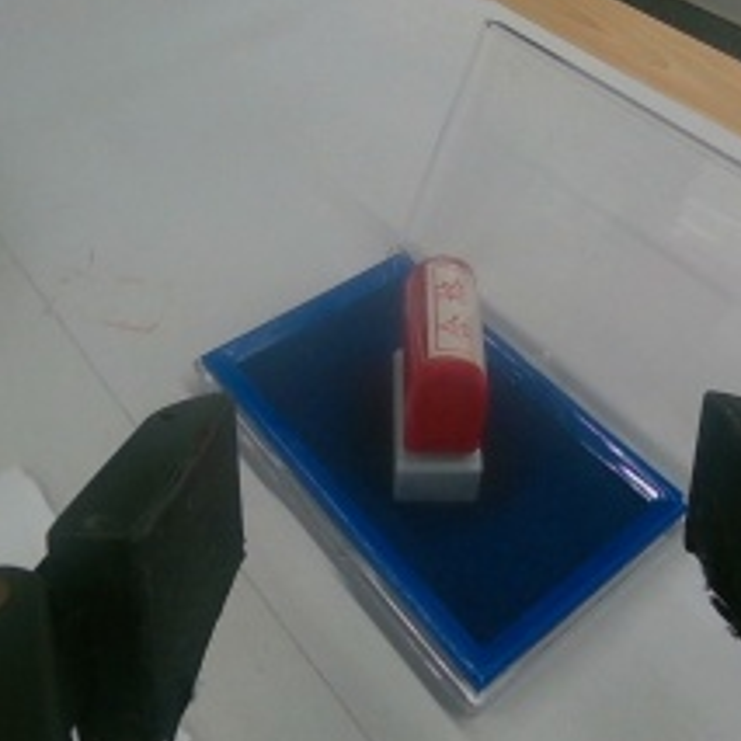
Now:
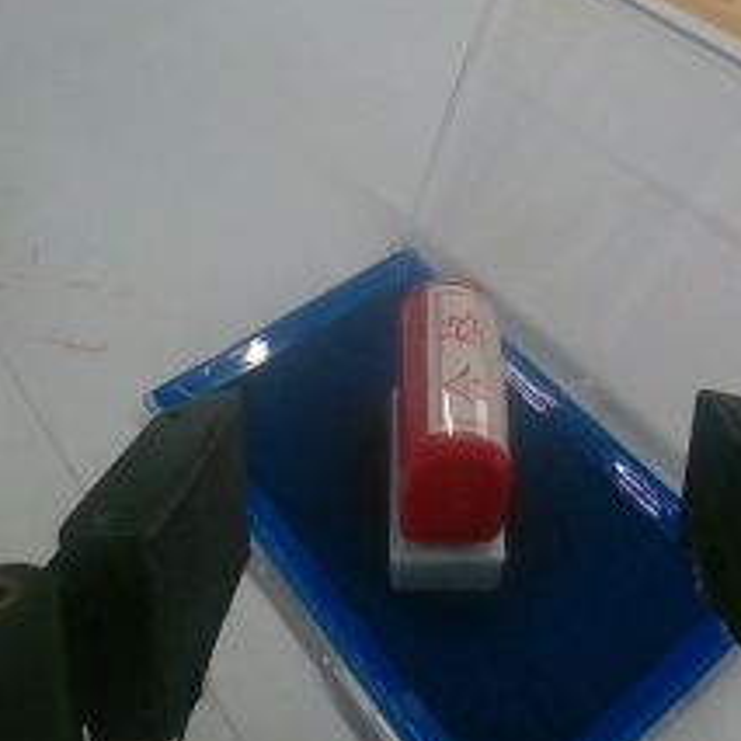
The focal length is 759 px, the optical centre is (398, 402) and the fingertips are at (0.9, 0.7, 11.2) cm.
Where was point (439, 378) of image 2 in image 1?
[436, 321]
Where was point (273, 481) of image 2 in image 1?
[299, 423]
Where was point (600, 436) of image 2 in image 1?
[554, 393]
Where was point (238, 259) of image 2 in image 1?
[260, 261]
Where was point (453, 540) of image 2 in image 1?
[444, 452]
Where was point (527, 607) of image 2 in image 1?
[497, 512]
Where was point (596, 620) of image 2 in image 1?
[550, 522]
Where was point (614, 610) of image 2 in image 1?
[564, 515]
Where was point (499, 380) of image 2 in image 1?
[479, 329]
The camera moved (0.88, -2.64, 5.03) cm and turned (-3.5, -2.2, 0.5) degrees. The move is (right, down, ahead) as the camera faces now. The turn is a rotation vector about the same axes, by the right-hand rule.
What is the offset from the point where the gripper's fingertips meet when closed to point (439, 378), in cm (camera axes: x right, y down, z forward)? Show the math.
Same point in image 1: (436, 321)
Lens distortion: small
With the camera's turn undone = (436, 321) rotated by (3.5, 2.2, -0.5) degrees = (465, 273)
Parallax in y = 273 - 378 = -105 px
Pixels from centre = 273 - 402 = -129 px
Depth = (focal length * move down - pixels from centre * move ahead) / parallax = (759 * (-2.64) - (-129) * 5.03) / (-105) = (-2003.76 - (-648.87)) / (-105) = -1354.89 / (-105) = 12.9 cm
Right of the camera = (x - centre x) * depth / focal length = (439 - 398) * 12.9 / 759 = 0.7 cm
Down from the camera = (y - centre y) * depth / focal length = (378 - 402) * 12.9 / 759 = -0.4 cm
From the fingertips = (right, down, depth) - fingertips = (0.7, -0.4, 12.9) - (0.9, 0.7, 11.2) = (-0.2, -1.1, 1.7) cm
If I closed now, would that point be between the fingertips? no
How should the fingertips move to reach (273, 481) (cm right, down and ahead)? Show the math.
Same point in image 1: (299, 423)
Lens distortion: small
With the camera's turn undone = (299, 423) rotated by (3.5, 2.2, -0.5) degrees = (328, 377)
Parallax in y = 377 - 481 = -104 px
Pixels from centre = 377 - 402 = -25 px
Depth = (focal length * move down - pixels from centre * move ahead) / parallax = (759 * (-2.64) - (-25) * 5.03) / (-104) = (-2003.76 - (-125.75)) / (-104) = -1878.01 / (-104) = 18.1 cm
Right of the camera = (x - centre x) * depth / focal length = (273 - 398) * 18.1 / 759 = -3.0 cm
Down from the camera = (y - centre y) * depth / focal length = (481 - 402) * 18.1 / 759 = 1.9 cm
From the fingertips = (right, down, depth) - fingertips = (-3.0, 1.9, 18.1) - (0.9, 0.7, 11.2) = (-3.9, 1.2, 6.9) cm
If I closed now, would that point be between the fingertips? no
